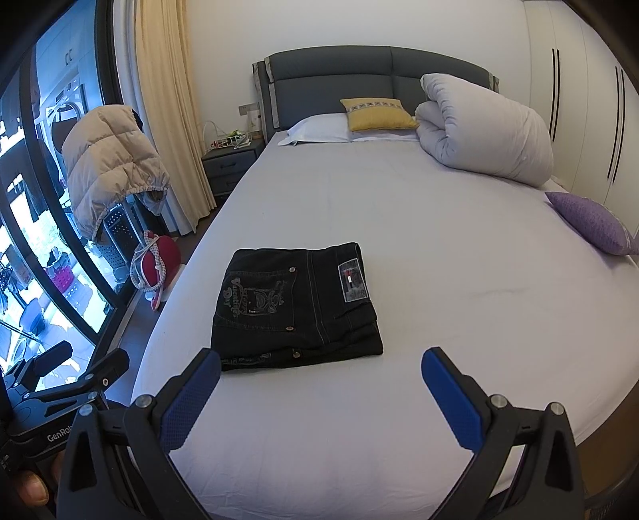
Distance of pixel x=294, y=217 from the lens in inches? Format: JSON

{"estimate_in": 25.1}

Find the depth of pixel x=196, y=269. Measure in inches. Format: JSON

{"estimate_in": 20.5}

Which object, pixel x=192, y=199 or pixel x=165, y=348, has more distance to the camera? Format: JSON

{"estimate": "pixel x=192, y=199"}

